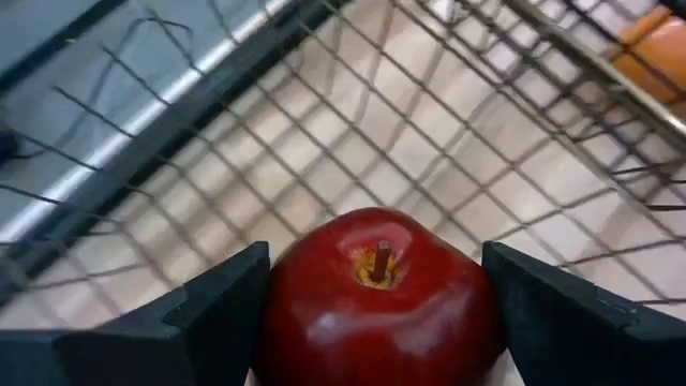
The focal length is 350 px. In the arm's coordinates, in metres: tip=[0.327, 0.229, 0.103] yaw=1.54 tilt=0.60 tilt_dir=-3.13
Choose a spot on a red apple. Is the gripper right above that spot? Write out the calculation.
Red apple: pixel (378, 300)
Going straight down, the gripper lands at: (378, 256)
Offset right in the image ~ -0.002 m
Offset up in the image ~ -0.012 m
Image right, in the arm's axes = (cos(yaw), sin(yaw)) = (cos(1.54), sin(1.54)) = (0.031, 1.000)
Image up, in the arm's axes = (-sin(yaw), cos(yaw)) = (-1.000, 0.031)
Move = offset right * image right + offset up * image up = -0.002 * (0.031, 1.000) + (-0.012) * (-1.000, 0.031) = (0.012, -0.002) m
Goal = tip + move = (0.327, 0.229) + (0.012, -0.002) = (0.339, 0.227) m
Distance to move = sqrt(0.012**2 + (-0.002)**2) = 0.012 m
Lined up (within 0.02 m)? 0.012 < 0.02, so yes
